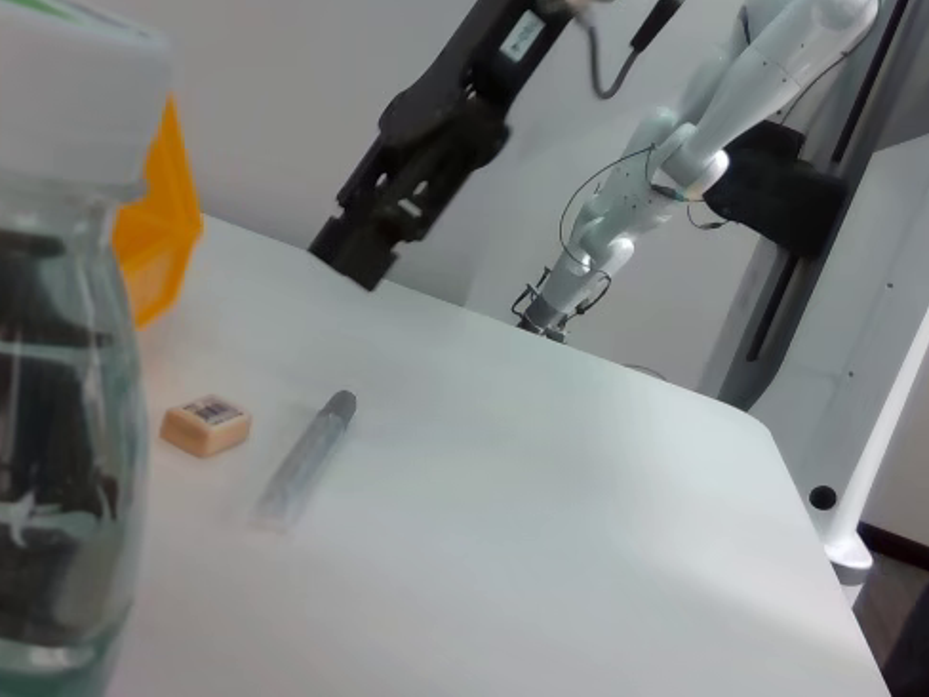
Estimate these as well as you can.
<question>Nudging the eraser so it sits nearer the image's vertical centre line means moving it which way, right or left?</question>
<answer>right</answer>
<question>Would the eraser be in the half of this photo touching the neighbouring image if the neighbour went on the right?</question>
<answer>no</answer>
